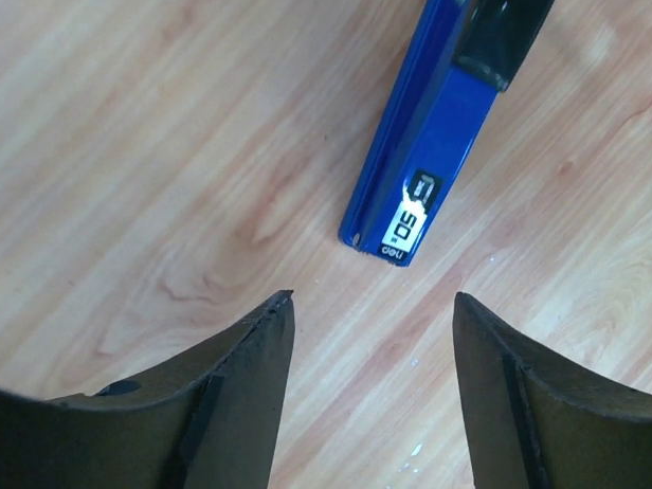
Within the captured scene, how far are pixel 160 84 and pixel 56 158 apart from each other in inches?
2.02

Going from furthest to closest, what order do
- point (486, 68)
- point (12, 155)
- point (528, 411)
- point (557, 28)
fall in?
1. point (557, 28)
2. point (12, 155)
3. point (486, 68)
4. point (528, 411)

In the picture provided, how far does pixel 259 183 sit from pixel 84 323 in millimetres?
98

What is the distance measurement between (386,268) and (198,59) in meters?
0.13

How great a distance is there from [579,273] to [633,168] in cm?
6.7

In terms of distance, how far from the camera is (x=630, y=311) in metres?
0.26

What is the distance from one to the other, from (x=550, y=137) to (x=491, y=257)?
0.07 m

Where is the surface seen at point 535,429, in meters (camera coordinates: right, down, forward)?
(0.034, 0.030, 0.071)

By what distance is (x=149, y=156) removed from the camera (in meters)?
0.20

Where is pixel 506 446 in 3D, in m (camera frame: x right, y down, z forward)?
(0.035, 0.039, 0.085)

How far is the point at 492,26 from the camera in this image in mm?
159

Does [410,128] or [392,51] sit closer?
[410,128]

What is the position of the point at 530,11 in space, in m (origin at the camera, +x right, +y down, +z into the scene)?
(0.074, -0.084, 0.157)

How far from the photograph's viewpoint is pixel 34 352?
211mm

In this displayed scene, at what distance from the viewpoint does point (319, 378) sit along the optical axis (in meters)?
0.24

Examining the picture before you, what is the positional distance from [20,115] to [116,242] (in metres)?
0.06

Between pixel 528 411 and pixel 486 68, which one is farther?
pixel 486 68

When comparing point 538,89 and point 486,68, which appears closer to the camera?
point 486,68

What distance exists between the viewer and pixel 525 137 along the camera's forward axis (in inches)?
8.98

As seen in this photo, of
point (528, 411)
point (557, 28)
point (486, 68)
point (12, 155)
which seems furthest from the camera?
point (557, 28)

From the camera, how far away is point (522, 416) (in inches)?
3.04

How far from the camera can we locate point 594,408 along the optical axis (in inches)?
2.35

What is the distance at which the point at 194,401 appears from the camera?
7.0 centimetres
